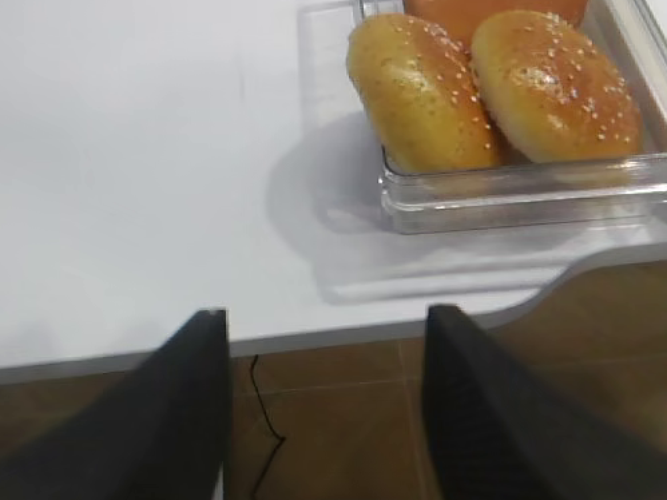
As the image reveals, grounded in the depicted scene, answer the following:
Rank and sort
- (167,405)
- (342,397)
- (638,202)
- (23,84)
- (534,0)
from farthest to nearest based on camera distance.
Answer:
(342,397) > (23,84) > (534,0) > (638,202) > (167,405)

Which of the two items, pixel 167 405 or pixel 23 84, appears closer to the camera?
pixel 167 405

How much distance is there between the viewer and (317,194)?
328 mm

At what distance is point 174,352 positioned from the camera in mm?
97

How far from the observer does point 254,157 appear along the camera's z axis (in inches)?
13.52

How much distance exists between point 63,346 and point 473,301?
18.2cm

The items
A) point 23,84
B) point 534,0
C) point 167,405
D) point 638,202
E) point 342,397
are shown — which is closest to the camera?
point 167,405

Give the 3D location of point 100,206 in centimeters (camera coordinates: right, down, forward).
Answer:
(-11.8, -2.2, 32.9)

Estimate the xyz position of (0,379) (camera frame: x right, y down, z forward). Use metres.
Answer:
(-0.148, 0.057, 0.293)

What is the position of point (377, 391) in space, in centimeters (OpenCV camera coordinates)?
(7.3, 23.3, 109.7)

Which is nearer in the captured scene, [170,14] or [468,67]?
[468,67]

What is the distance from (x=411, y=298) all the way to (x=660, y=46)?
6.73 inches

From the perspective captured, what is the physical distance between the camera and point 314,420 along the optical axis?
1080 millimetres

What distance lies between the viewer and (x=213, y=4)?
1.360 ft

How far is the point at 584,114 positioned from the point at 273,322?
0.16 m

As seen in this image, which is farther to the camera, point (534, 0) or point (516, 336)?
point (516, 336)

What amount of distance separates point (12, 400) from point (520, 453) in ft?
3.94

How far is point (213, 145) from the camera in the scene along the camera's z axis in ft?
1.15

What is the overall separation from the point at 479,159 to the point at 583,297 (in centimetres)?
99.6

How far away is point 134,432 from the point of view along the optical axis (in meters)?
0.07

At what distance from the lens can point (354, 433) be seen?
1.06 metres

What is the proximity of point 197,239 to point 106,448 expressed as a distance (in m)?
0.25

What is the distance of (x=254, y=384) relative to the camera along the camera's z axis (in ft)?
3.66
